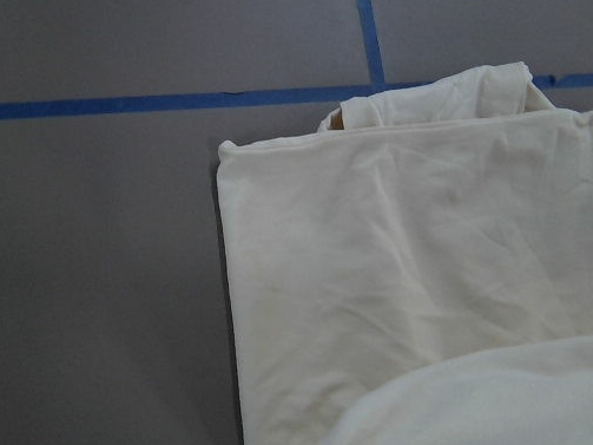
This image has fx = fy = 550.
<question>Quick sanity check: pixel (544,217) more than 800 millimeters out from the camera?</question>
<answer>Nope</answer>
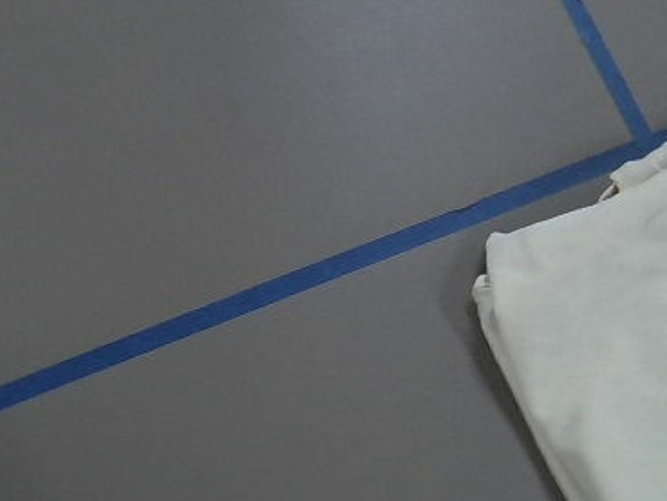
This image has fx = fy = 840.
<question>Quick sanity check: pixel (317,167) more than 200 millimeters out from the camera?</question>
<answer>Yep</answer>
